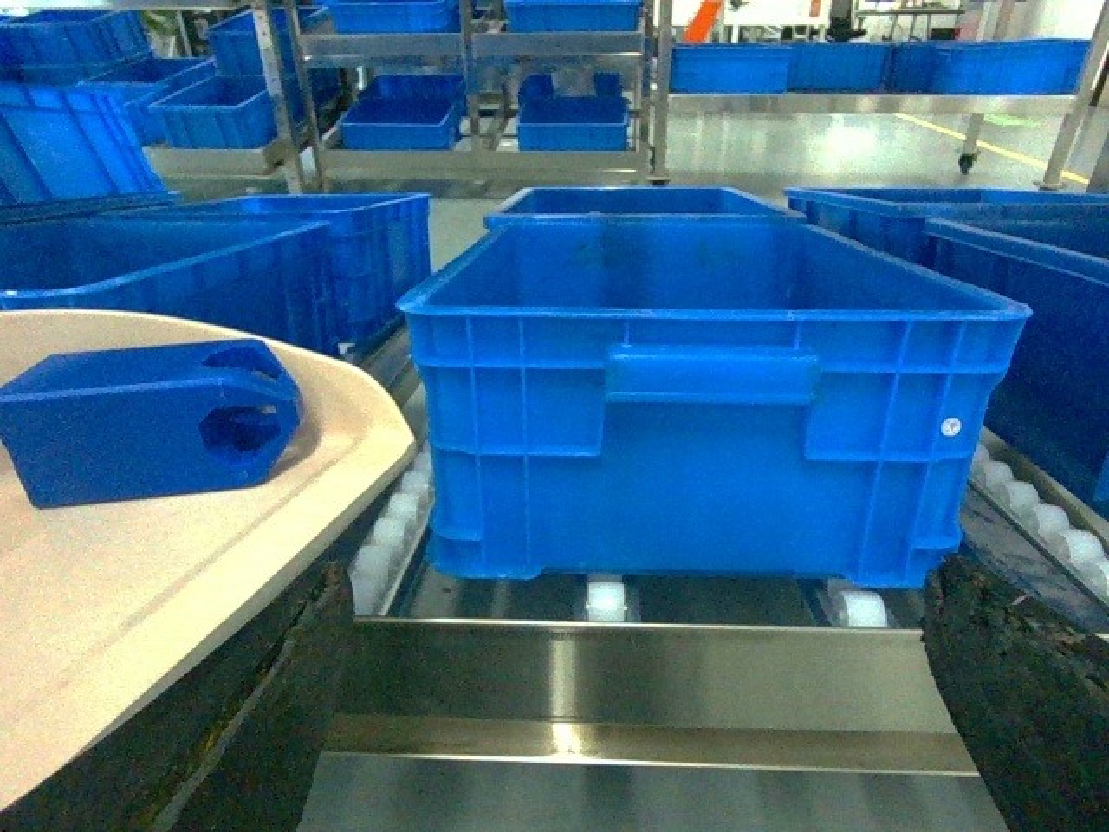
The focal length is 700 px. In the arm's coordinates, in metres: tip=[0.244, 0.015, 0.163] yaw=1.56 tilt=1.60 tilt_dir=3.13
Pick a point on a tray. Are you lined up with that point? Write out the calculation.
Tray: at (158, 574)
Where the gripper would land if it went straight down: below the image
Offset right in the image ≈ -0.141 m
Offset up in the image ≈ 0.089 m
Image right, in the arm's axes = (cos(yaw), sin(yaw)) = (cos(1.56), sin(1.56)) = (0.011, 1.000)
Image up, in the arm's axes = (-sin(yaw), cos(yaw)) = (-1.000, 0.011)
Move = offset right × image right + offset up × image up = -0.141 × (0.011, 1.000) + 0.089 × (-1.000, 0.011) = (-0.091, -0.140) m
Target = tip + move = (0.244, 0.015) + (-0.091, -0.140) = (0.153, -0.125) m
Length of the move = √((-0.091)² + (-0.140)²) = 0.167 m
Lined up (within 0.02 m)? 0.167 ≥ 0.02, so no
